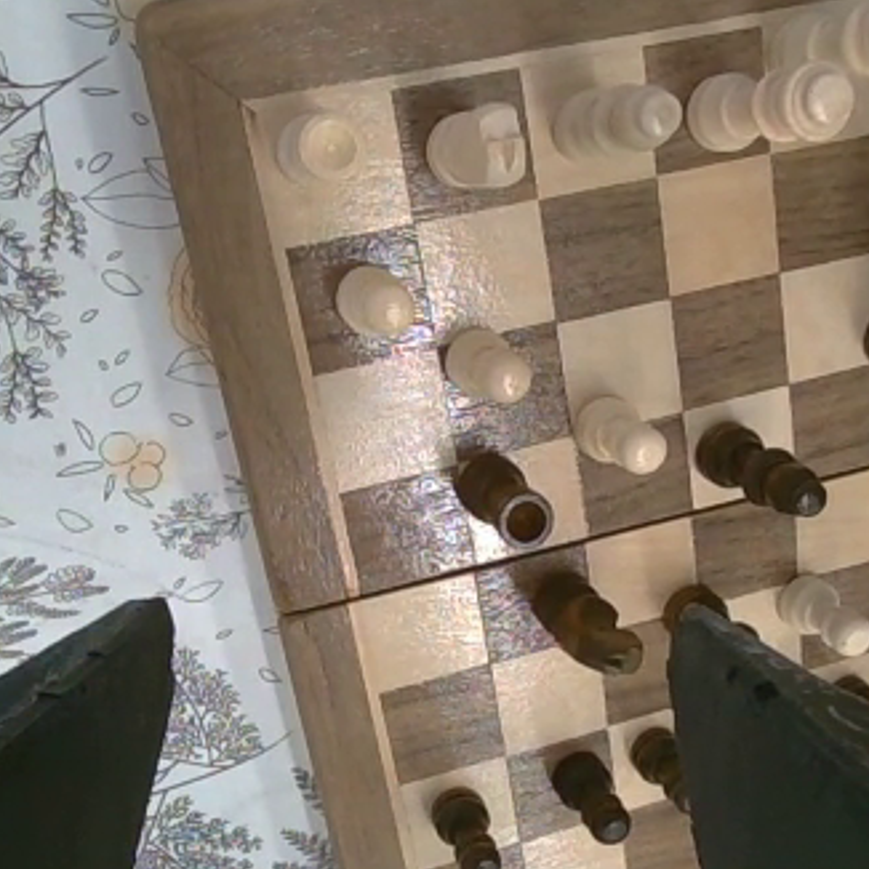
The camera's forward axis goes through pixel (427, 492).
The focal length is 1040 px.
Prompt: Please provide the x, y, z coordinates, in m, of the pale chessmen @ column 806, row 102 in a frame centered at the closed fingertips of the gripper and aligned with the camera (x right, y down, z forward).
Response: (0.078, -0.098, 0.058)

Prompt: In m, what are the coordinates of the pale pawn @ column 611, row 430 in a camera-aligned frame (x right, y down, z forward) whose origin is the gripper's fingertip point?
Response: (0.046, -0.034, 0.102)

